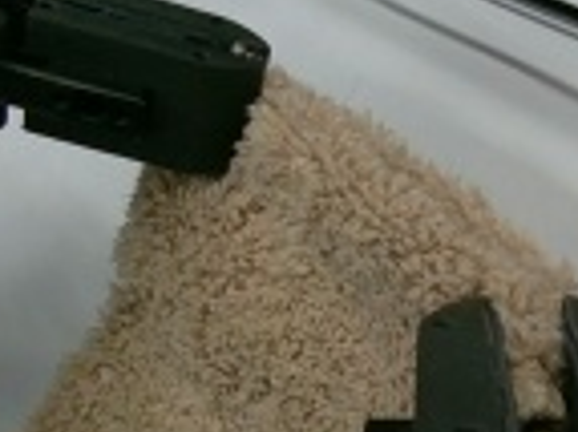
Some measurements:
Is the spot at <103, 50> nearer the camera than the spot at <474, 296> is? True or false?
False.
What is the depth value of the spot at <333, 296>?
14.2cm.
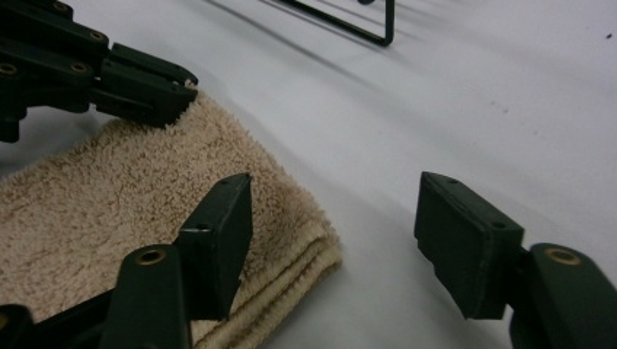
Is the spot at <51, 63> nearer the camera than the spot at <457, 256> is? True or false?
False.
What is the depth value of the spot at <316, 258>?
10.5cm.
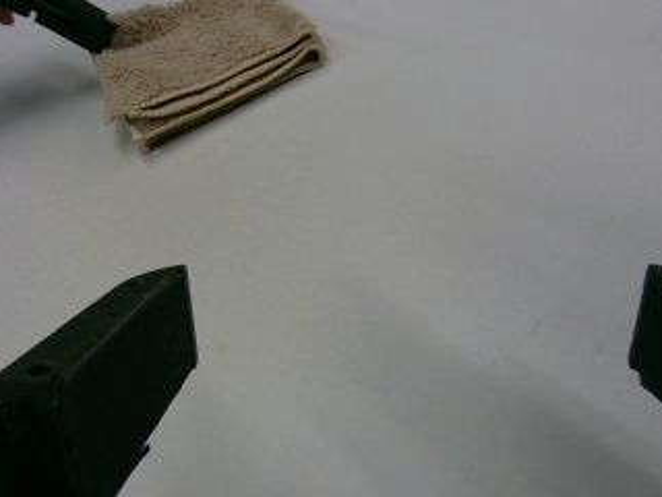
Is the spot at <58, 125> nearer the camera than the spot at <555, 338> is? True or false?
False.
What is the depth value of the spot at <321, 56>?
27.3cm.
